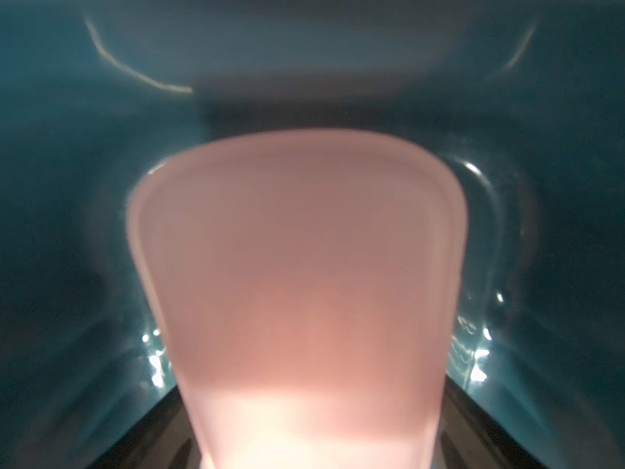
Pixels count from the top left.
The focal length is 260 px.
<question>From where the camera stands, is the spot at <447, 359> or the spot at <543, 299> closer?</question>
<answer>spot at <543, 299></answer>
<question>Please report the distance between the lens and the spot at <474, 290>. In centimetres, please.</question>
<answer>9.4</answer>
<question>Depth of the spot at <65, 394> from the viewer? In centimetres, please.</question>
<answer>7.7</answer>
